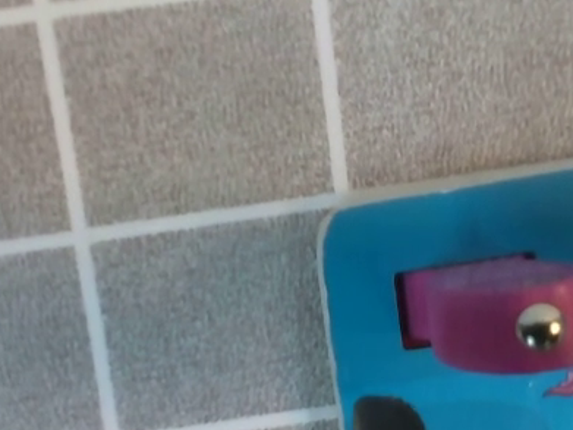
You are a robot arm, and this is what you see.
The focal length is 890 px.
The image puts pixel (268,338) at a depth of 15.8 centimeters.
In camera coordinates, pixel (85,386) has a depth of 15.6 centimeters.
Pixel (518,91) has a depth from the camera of 15.8 centimeters.
